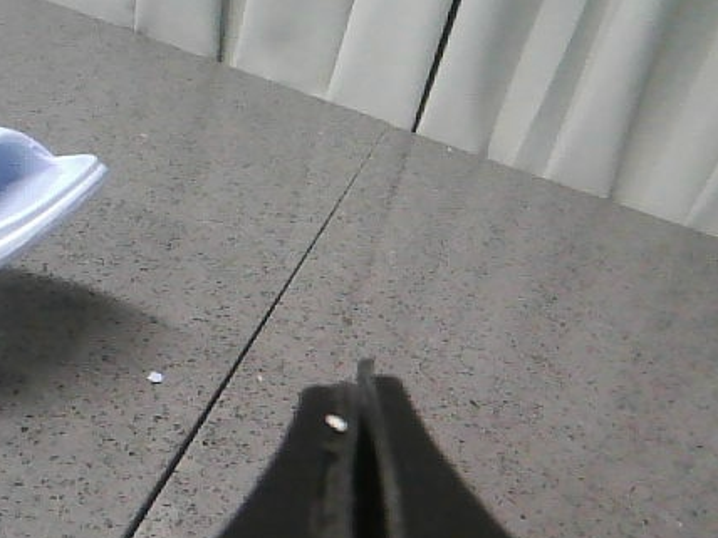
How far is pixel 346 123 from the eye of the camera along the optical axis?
2.459ft

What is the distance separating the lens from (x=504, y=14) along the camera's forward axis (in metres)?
0.707

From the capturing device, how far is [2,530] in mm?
315

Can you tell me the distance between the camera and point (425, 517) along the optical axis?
8.0 centimetres

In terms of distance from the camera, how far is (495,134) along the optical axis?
2.534 feet

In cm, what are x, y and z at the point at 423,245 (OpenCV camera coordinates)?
(4.6, -1.7, 59.4)

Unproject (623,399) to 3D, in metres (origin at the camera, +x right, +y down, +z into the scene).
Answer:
(0.156, 0.077, 0.502)

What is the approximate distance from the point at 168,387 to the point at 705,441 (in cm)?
30.6

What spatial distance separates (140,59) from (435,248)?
34.3 centimetres

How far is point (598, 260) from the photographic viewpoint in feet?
2.139

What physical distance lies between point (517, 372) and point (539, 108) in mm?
326

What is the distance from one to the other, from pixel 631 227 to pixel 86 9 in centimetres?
55.4

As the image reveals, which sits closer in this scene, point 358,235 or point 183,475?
point 183,475

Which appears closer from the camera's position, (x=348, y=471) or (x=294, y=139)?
(x=348, y=471)

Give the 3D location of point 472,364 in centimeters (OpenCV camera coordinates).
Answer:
(6.6, 5.5, 48.8)

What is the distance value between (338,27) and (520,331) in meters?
0.373

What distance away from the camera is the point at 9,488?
13.03 inches

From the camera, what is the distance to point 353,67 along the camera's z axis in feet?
2.514

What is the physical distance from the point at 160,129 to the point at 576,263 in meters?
0.335

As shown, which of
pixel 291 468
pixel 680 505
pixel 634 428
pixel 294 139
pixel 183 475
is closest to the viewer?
pixel 291 468

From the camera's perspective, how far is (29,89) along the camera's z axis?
628mm

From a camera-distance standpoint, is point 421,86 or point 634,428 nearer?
point 634,428

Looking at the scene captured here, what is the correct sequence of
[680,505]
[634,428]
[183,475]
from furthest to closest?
[634,428], [680,505], [183,475]
